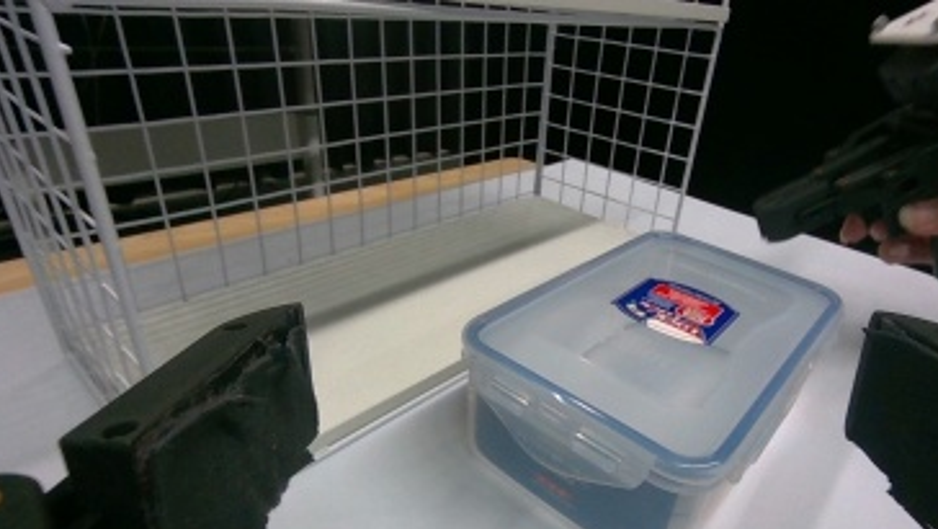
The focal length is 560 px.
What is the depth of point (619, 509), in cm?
21.4
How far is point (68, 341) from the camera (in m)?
0.300
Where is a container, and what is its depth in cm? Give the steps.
Position in the image: (640, 362)
Opposite edges: (533, 290), (761, 450)
Size in pixels = √((761 − 533)² + (450 − 290)²) = 279 px
True size ≈ 12.3 cm
Distance = focal length × true size / size in pixels = 560 × 12.3 / 279 = 24.7 cm
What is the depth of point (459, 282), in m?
0.393
